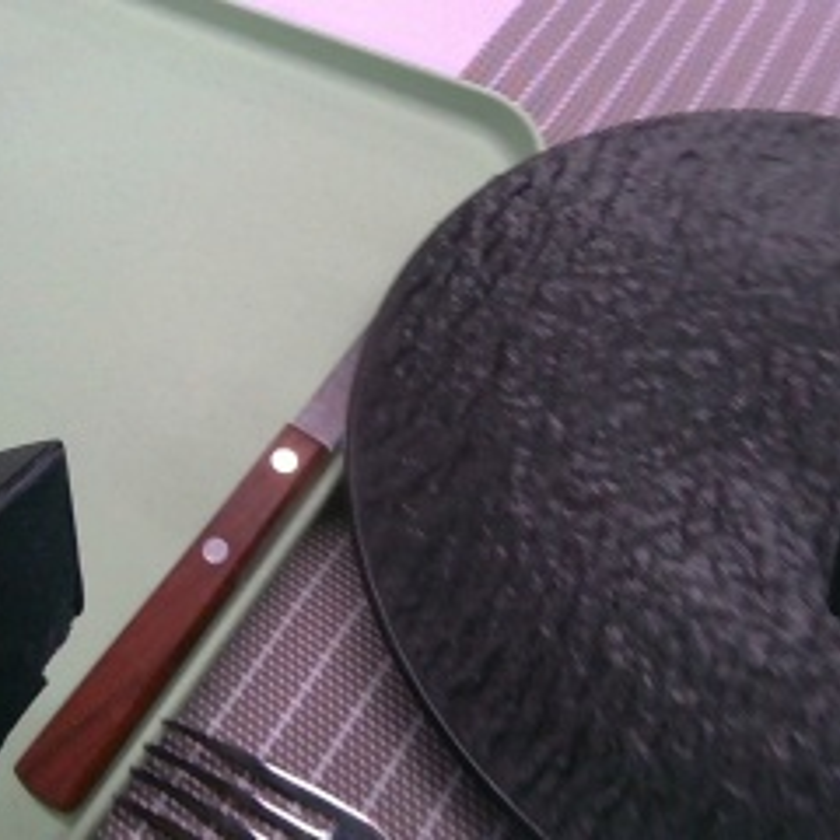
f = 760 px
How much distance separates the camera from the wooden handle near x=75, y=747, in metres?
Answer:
0.158
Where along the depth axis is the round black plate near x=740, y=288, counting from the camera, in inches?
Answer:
7.9
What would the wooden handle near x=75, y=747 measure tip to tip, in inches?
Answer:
3.8
